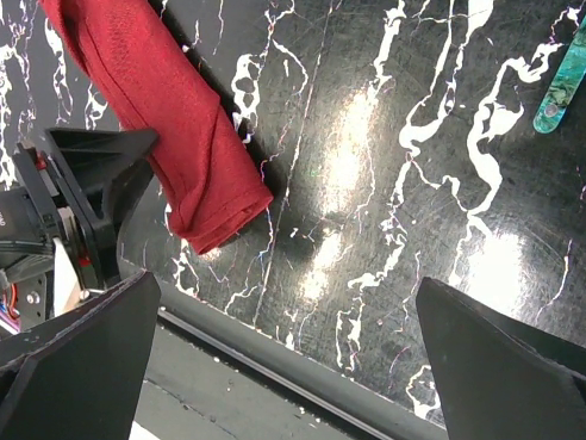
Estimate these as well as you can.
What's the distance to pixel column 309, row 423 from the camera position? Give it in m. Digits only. 0.363
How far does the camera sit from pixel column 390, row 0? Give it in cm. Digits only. 27.8
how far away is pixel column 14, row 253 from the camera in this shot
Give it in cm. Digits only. 27.2
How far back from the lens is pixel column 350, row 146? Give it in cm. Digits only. 30.6
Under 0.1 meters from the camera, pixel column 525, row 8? Nope.
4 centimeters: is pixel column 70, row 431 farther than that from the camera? Yep.
